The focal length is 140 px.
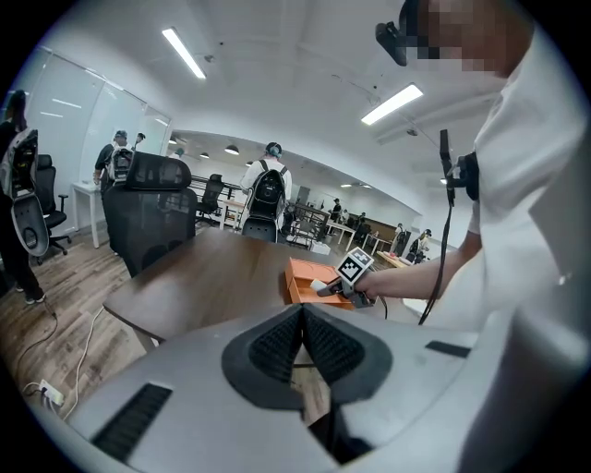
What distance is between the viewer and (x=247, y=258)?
2.236 feet

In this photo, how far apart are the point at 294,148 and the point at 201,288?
339.4 centimetres

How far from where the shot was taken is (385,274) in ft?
1.042

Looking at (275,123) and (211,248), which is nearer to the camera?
(211,248)

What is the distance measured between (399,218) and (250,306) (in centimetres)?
593.3

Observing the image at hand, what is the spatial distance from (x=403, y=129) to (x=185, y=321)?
13.075ft

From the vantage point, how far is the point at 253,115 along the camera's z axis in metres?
2.541

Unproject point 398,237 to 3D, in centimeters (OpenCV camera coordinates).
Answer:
(302.0, 6.5, 361.0)

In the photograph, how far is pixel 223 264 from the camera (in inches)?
21.91

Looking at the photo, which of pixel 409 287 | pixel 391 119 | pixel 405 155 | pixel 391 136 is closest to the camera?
pixel 409 287

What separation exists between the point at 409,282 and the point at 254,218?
1.213m

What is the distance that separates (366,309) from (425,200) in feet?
18.449

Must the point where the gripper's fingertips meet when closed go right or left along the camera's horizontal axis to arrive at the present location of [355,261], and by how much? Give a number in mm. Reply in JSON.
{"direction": "right", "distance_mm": 150}

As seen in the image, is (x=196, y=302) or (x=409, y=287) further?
(x=196, y=302)

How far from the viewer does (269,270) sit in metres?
0.638

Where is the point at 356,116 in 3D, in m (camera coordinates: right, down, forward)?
(1.369, -2.715, 2.458)

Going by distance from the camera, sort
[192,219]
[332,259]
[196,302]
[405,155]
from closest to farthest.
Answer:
1. [196,302]
2. [192,219]
3. [332,259]
4. [405,155]

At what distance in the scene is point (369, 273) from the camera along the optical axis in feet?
1.129

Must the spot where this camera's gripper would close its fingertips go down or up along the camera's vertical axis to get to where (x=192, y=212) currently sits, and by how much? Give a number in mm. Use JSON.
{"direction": "up", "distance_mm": 191}

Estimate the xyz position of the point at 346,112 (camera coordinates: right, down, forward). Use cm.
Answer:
(112.3, -278.4, 242.7)

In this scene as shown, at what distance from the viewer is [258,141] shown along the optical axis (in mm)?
2804

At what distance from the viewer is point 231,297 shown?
403mm

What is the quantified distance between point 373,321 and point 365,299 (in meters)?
0.357

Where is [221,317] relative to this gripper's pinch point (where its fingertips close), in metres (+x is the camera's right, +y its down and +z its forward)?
(-0.215, 0.171, 0.213)

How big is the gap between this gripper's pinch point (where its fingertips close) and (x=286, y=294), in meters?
0.444

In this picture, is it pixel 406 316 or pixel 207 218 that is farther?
pixel 207 218

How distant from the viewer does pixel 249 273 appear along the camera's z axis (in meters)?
0.564
